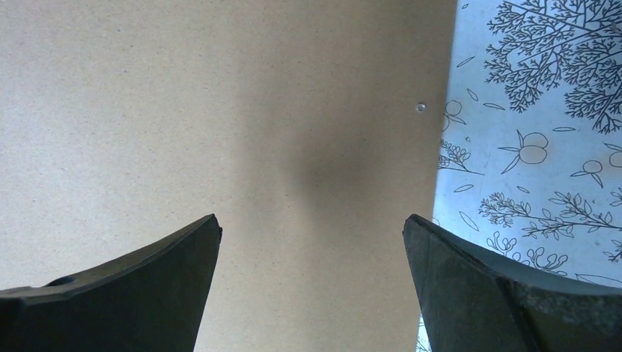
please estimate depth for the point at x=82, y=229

Its depth is about 187 millimeters.

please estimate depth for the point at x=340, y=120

Its depth is about 177 millimeters.

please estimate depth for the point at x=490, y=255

Its depth is about 92 millimeters.

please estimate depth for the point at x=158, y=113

Its depth is about 175 millimeters.

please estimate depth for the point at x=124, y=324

Its depth is about 74 millimeters.

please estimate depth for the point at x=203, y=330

Its depth is about 218 millimeters.

